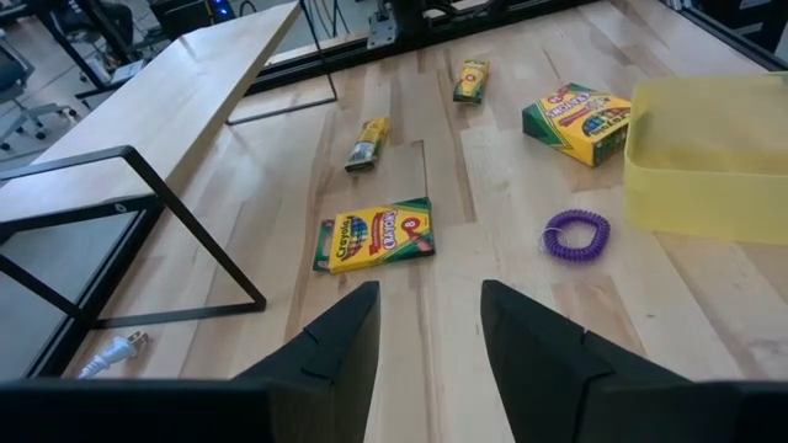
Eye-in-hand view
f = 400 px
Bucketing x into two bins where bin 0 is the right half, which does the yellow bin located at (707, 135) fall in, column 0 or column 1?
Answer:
column 0
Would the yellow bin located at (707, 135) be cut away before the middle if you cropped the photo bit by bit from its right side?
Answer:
yes
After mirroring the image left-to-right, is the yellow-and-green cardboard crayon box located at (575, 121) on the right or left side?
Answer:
left
